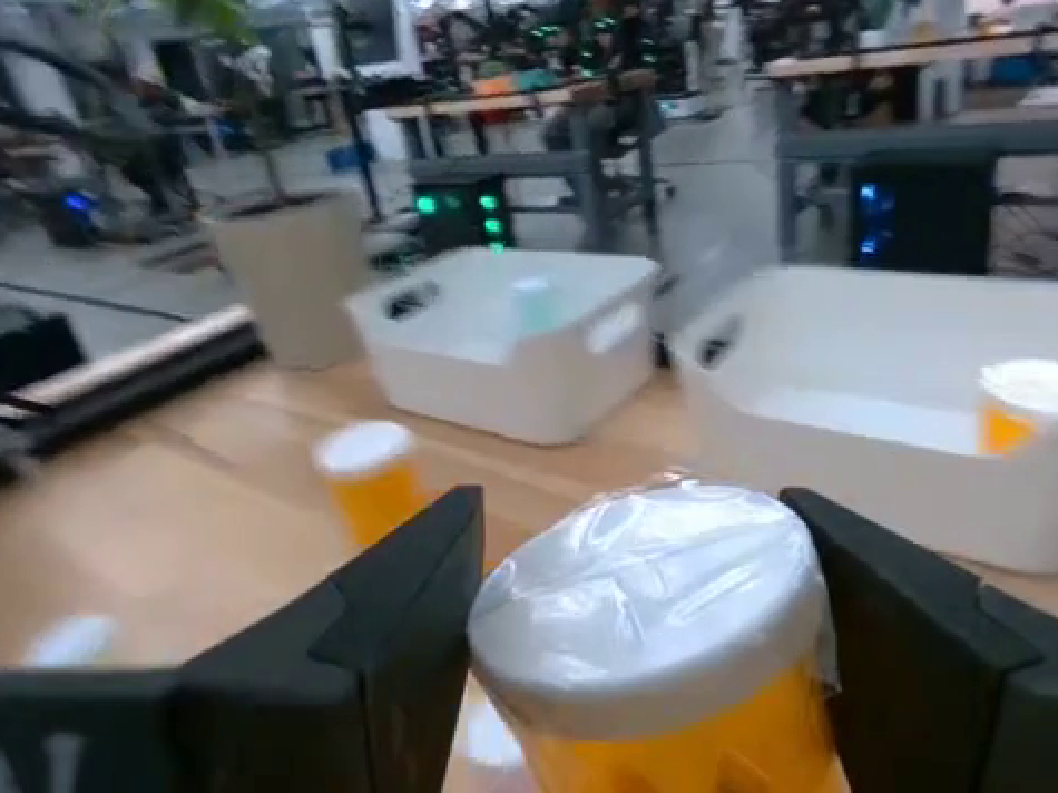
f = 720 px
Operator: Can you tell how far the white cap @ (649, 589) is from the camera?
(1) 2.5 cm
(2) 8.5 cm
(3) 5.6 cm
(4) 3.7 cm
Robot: 2
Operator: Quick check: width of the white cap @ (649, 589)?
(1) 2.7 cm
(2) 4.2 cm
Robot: 2
